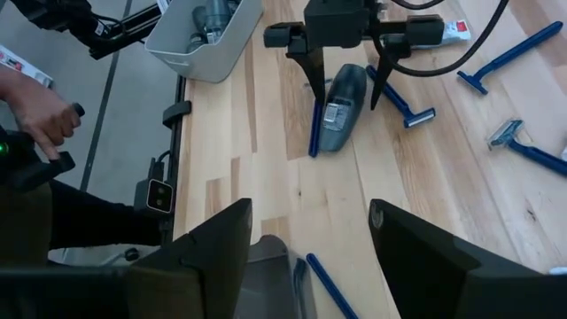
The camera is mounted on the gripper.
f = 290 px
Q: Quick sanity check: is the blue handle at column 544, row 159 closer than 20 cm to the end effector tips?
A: No.
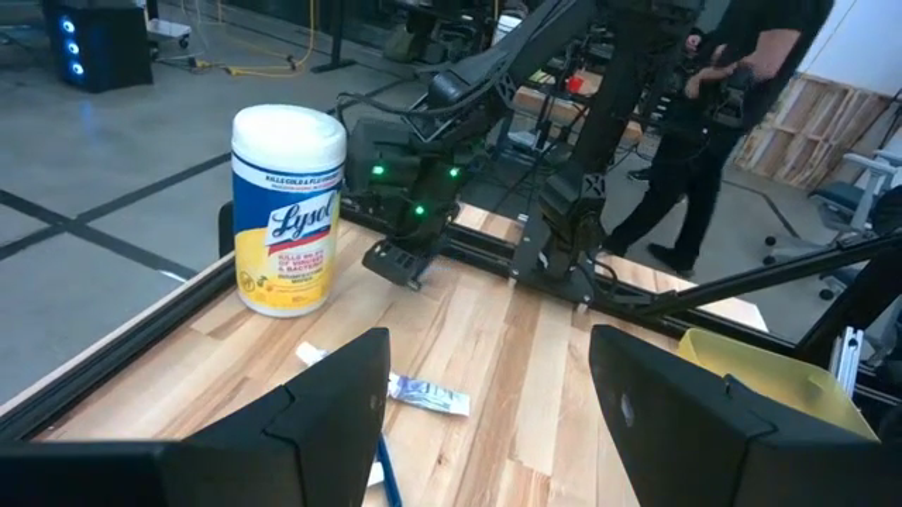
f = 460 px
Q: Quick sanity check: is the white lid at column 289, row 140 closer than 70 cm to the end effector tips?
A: Yes.
